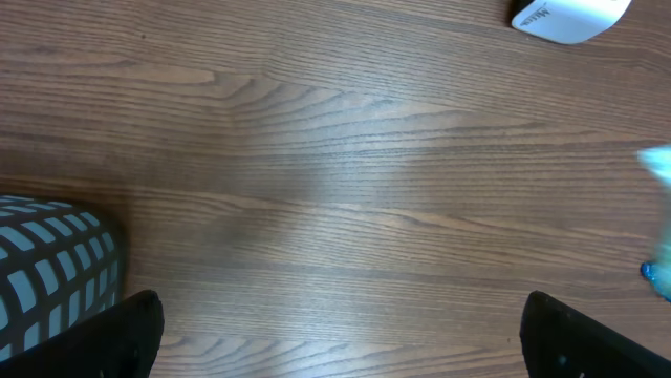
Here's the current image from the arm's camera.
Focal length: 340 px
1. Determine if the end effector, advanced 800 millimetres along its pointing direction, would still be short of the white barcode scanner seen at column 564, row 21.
no
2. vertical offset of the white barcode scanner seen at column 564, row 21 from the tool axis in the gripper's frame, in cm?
up 7.5
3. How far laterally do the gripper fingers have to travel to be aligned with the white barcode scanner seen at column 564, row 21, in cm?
right 23.0
